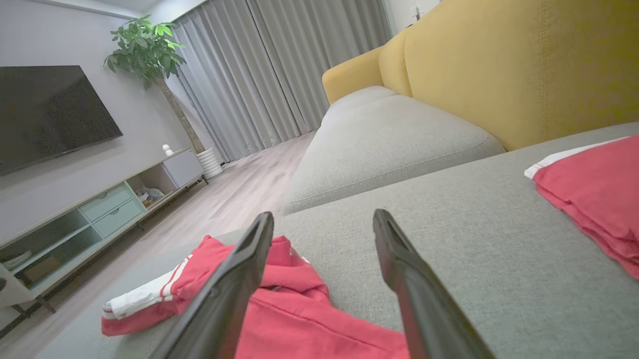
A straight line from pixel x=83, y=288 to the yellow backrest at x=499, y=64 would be 2.49 meters long.
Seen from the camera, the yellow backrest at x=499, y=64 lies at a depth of 0.51 meters.
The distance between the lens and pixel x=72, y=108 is 2.05 meters.
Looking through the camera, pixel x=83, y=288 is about 1.64 meters away.
